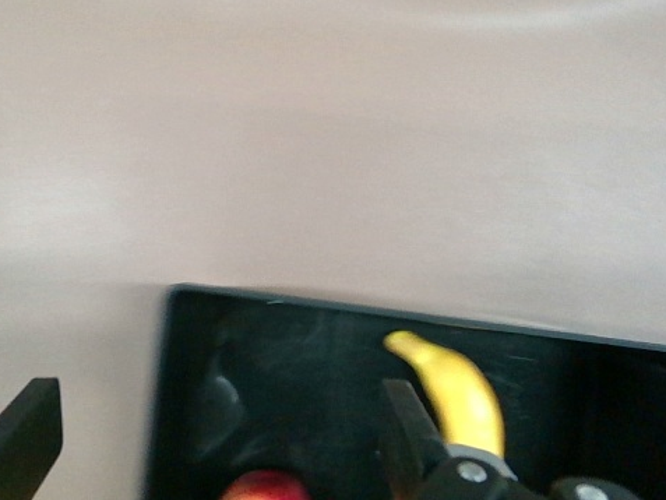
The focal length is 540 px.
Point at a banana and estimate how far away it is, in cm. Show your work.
Position in the image: (462, 397)
Edge pixels: (432, 404), (481, 372)
Size in pixels = √((481 - 432)² + (404 - 372)²) = 59 px
True size ≈ 4.2 cm
Distance from the camera = focal length × true size / size in pixels = 540 × 4.2 / 59 = 38.4 cm
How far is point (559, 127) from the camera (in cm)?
41.9
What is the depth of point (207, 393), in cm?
42.7
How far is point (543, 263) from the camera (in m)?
0.41
